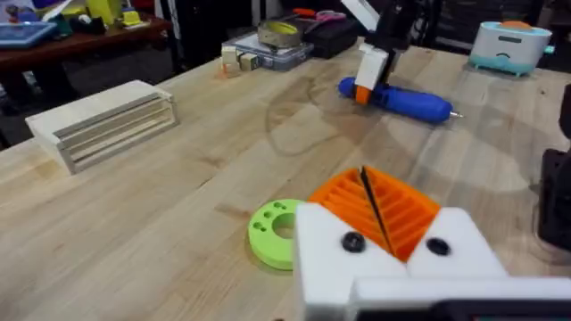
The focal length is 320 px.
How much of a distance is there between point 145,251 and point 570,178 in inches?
18.87

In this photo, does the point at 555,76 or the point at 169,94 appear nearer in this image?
the point at 169,94

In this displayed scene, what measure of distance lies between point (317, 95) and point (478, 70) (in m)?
0.402

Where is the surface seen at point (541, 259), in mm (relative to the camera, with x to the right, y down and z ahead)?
(272, 101, 342)

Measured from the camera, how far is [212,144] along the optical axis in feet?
1.692

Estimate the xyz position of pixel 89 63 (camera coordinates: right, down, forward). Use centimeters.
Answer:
(-184.9, -95.6, 310.4)

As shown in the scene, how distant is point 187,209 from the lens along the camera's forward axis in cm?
40.1

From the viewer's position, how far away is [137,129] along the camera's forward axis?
1.728ft

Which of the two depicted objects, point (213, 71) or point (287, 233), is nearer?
point (287, 233)

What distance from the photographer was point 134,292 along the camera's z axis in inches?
12.36

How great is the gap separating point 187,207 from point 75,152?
20.4 centimetres

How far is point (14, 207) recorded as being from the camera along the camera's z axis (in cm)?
40.6

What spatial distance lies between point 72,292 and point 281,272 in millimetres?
203

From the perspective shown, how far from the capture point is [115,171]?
1.514ft

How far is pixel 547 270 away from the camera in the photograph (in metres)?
0.330

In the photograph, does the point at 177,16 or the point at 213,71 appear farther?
the point at 177,16

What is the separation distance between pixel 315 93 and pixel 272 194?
31.0cm

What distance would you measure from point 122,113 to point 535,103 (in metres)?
0.741

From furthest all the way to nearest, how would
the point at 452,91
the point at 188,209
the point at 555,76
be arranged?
the point at 555,76, the point at 452,91, the point at 188,209

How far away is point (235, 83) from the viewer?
0.699 meters

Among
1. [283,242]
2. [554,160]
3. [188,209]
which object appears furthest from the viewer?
[554,160]

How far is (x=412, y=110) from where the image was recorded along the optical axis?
555 mm

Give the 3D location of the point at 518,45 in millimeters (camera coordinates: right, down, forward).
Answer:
(495, -248, 681)
